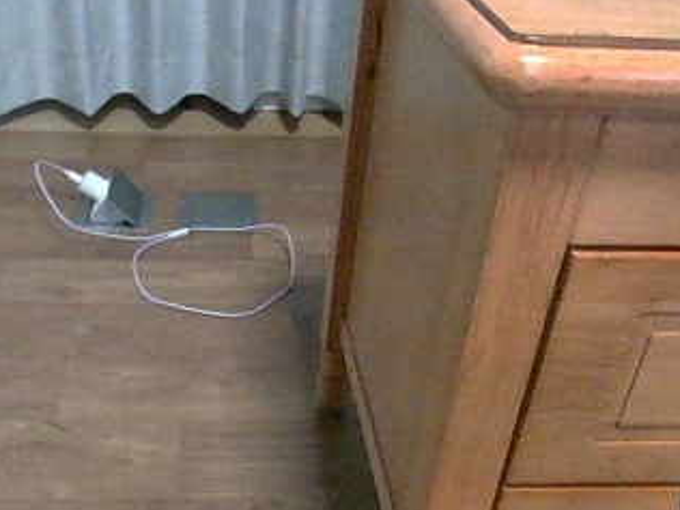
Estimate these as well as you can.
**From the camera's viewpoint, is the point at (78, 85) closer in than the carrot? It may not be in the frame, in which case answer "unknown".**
unknown

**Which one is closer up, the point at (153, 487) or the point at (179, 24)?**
the point at (153, 487)

